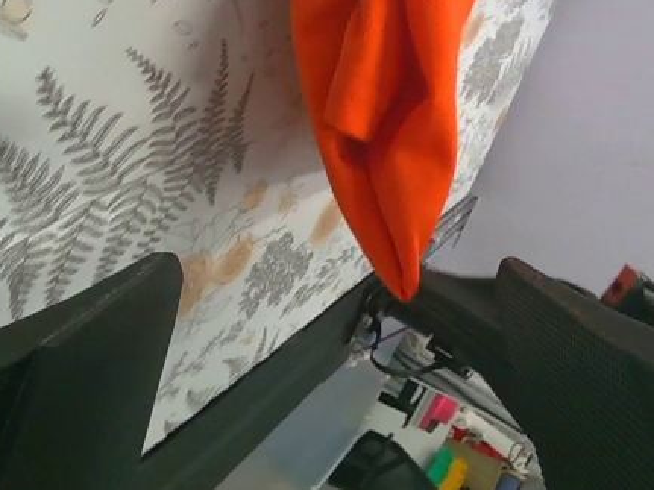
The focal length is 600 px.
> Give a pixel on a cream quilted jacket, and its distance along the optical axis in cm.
This image doesn't seem to have a cream quilted jacket in it.
